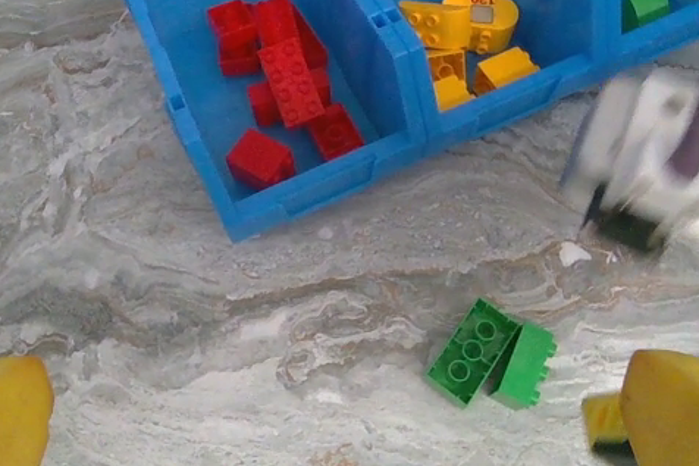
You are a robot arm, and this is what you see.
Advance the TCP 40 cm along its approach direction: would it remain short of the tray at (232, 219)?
no
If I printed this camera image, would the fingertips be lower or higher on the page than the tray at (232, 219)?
lower
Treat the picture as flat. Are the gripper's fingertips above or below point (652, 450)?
above
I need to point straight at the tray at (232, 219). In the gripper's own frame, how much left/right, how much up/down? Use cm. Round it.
6 to the left, 12 down
